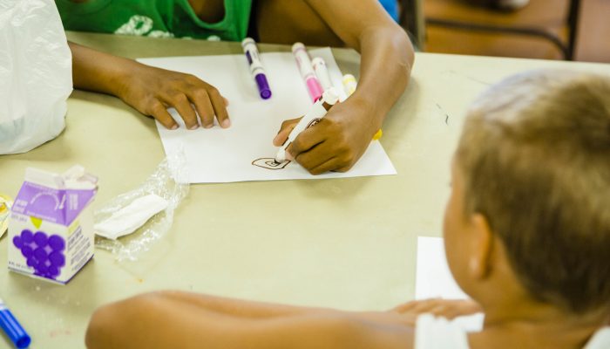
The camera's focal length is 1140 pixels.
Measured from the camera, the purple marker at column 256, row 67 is 4.8 feet away.
